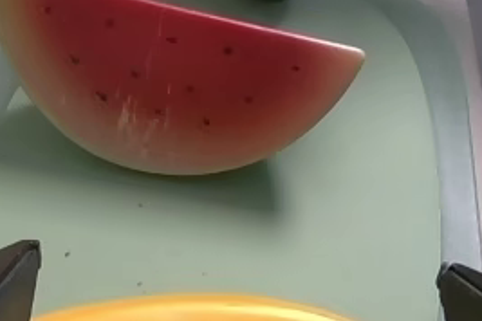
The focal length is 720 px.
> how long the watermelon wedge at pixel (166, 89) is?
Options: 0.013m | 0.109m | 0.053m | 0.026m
0.109m
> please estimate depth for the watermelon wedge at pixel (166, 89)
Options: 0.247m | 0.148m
0.247m
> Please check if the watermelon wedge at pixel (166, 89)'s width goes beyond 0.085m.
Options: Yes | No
No
